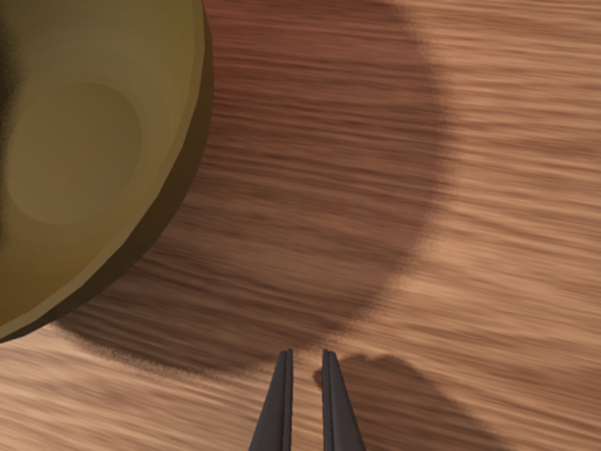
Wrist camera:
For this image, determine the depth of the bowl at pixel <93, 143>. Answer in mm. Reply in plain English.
The depth is 174 mm.

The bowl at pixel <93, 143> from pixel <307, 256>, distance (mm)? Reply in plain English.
It comes to 109 mm.

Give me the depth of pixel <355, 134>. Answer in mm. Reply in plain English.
About 160 mm.

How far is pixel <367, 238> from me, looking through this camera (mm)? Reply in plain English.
Looks like 150 mm.

